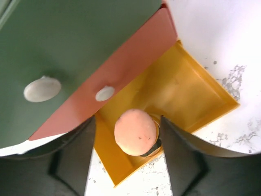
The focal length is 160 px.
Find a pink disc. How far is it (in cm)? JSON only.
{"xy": [135, 131], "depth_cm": 20.2}
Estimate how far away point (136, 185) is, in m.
0.267
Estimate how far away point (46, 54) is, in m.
0.087
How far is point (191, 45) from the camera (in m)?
0.238
